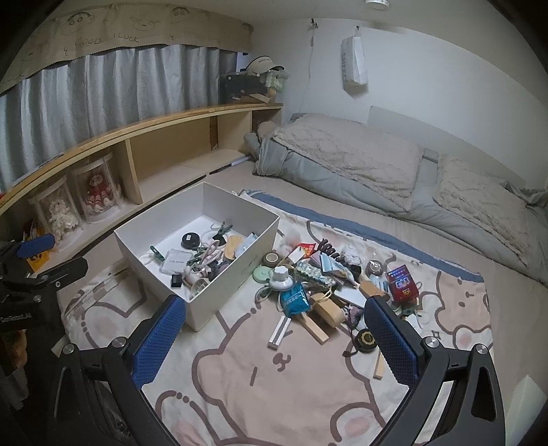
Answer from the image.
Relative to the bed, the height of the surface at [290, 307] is 1 inch.
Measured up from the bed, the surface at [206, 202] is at 3 inches.
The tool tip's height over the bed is 10 inches.
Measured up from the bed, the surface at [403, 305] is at 1 inch.
